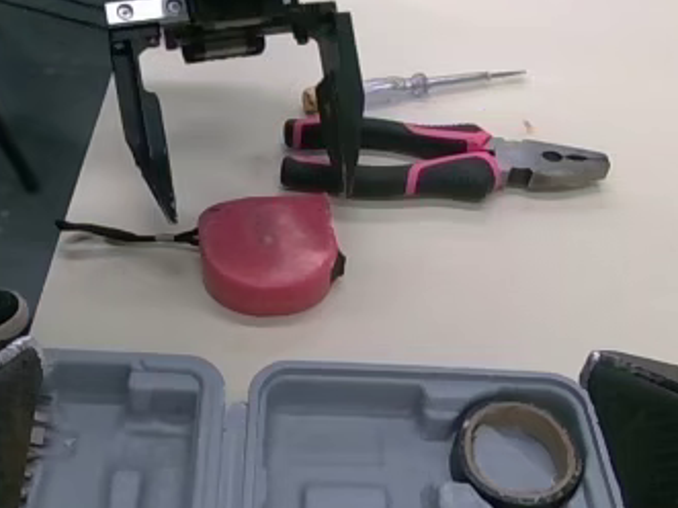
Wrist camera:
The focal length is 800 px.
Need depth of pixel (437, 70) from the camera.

18.2 inches

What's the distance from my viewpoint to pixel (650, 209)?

15.3 inches

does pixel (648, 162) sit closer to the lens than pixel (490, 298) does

no

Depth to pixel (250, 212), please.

13.5 inches

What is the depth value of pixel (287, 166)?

14.7 inches

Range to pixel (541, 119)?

17.1 inches

